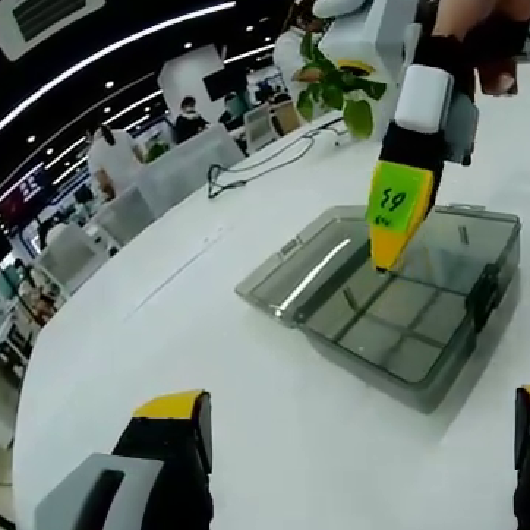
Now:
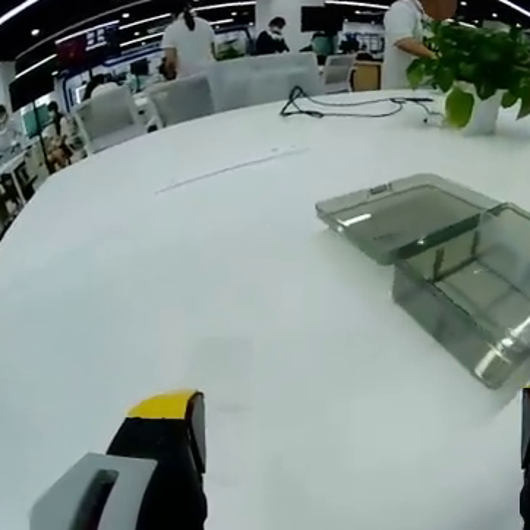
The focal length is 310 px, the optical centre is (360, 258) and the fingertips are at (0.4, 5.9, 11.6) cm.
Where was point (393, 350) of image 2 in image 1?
[328, 406]
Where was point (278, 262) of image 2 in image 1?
[222, 355]
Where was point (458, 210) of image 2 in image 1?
[360, 235]
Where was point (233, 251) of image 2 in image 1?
[187, 356]
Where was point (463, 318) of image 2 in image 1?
[378, 354]
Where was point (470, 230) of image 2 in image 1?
[370, 255]
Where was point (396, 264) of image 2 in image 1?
[298, 327]
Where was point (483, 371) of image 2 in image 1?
[417, 398]
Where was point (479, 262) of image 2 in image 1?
[400, 277]
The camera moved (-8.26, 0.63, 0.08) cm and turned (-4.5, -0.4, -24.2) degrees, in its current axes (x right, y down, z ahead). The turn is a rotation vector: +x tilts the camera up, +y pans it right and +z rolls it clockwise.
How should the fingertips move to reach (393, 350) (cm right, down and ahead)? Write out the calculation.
In image 1: (328, 406)
Lens distortion: too large to triangulate
Depth by eye: about 20.8 cm
Right of the camera: about 2.3 cm
Down from the camera: about 6.5 cm
Offset = (right, down, depth) - fingertips = (2.3, 6.5, 20.8) - (0.4, 5.9, 11.6) = (1.9, 0.6, 9.2) cm
Between the fingers? no
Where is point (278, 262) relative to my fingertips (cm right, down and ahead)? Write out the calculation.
In image 1: (222, 355)
Lens distortion: too large to triangulate
Depth by eye: about 28.1 cm
Right of the camera: about -7.6 cm
Down from the camera: about 0.4 cm
Offset = (right, down, depth) - fingertips = (-7.6, 0.4, 28.1) - (0.4, 5.9, 11.6) = (-8.0, -5.5, 16.5) cm
Between the fingers? no
